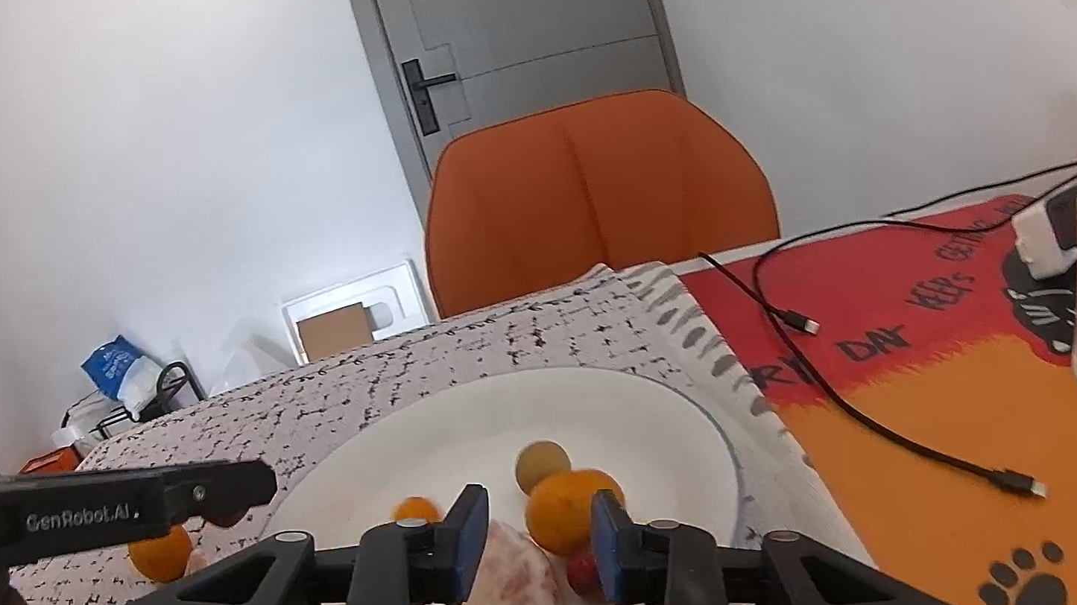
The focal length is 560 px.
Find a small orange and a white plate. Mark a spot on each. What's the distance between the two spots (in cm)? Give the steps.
Small orange: pixel (560, 501), depth ≈ 20.1 cm
White plate: pixel (622, 424), depth ≈ 25.3 cm
Difference across the image ≈ 3.8 cm
Depth difference = 25.3 - 20.1 = 5.2 cm
Straight-line distance = √(difference across the image² + depth difference²) = √(3.8² + 5.2²) = 6.4 cm
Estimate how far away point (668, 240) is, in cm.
75.2
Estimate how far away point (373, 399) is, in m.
0.40
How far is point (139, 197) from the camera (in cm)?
148.0
